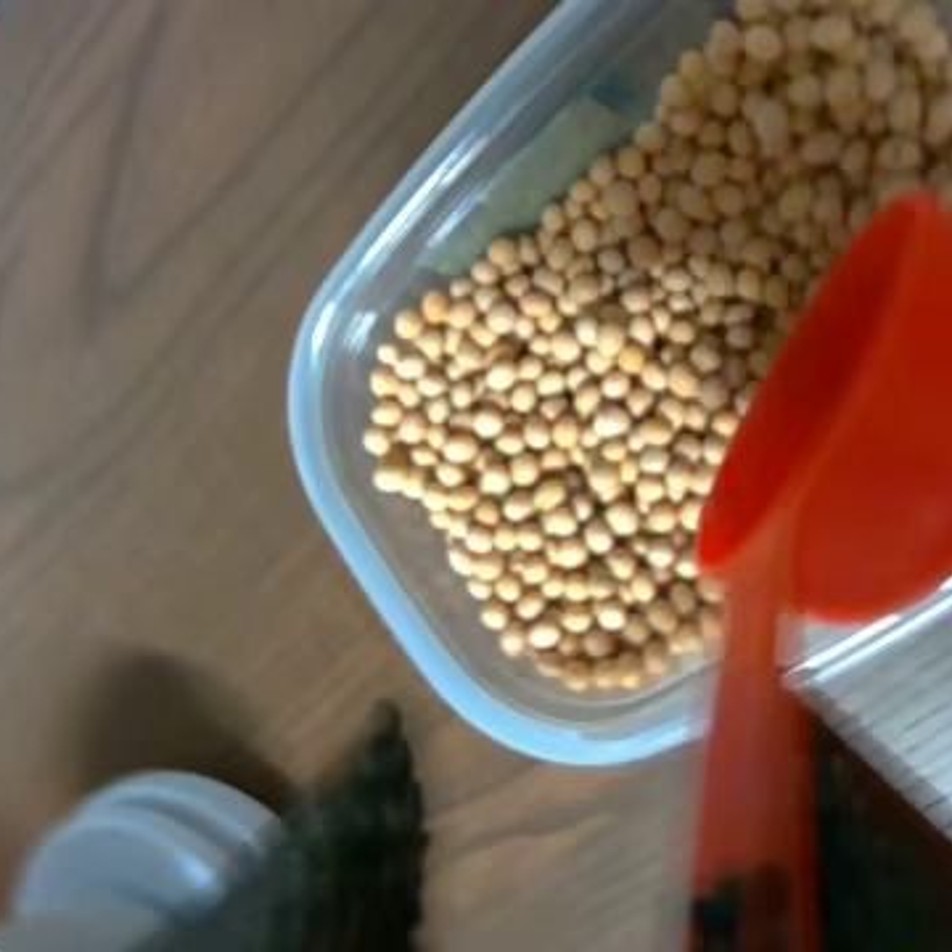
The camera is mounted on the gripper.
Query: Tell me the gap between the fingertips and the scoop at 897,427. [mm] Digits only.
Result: 66
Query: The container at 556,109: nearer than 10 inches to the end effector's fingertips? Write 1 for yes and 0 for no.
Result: 1
